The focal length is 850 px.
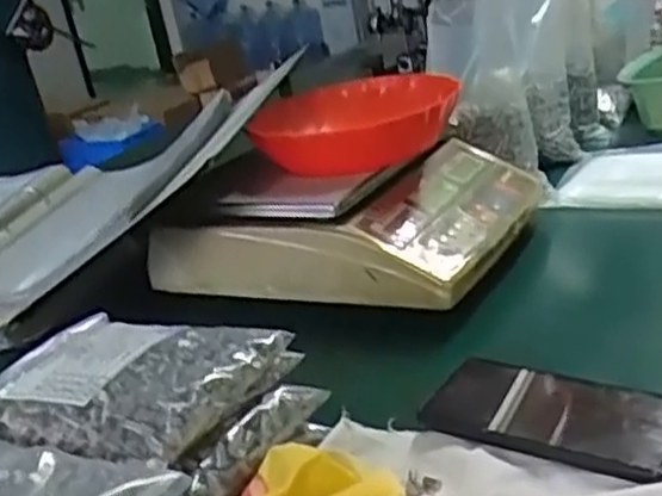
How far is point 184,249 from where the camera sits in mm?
801

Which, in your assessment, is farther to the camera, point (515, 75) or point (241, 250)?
point (515, 75)

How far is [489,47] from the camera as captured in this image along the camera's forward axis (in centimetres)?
101.3

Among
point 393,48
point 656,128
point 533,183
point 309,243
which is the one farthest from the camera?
point 393,48

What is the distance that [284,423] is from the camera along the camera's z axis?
535 millimetres

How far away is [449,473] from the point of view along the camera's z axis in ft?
1.673

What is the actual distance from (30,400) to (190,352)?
9.4 cm

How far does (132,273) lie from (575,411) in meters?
0.590

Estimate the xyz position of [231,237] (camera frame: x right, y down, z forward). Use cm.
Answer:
(-9.0, -0.9, 77.9)

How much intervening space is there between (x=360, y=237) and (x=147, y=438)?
30.2 centimetres

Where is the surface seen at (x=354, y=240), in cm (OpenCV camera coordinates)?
(2.0, -0.6, 71.1)

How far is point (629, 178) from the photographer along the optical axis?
2.970 feet

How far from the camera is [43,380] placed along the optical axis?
1.683 ft

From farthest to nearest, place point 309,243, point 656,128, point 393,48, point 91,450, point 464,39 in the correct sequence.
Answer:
point 393,48, point 656,128, point 464,39, point 309,243, point 91,450

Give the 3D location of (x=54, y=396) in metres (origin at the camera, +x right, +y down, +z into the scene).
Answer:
(-0.158, 0.085, 0.495)

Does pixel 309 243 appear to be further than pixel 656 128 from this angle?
No

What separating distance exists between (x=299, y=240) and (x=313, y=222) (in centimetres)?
2.1

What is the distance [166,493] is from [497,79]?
2.387 feet

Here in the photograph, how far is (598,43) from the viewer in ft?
3.982

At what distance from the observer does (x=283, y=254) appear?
745mm

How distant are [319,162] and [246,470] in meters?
0.362

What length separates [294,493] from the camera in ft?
1.525

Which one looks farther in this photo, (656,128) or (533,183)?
(656,128)
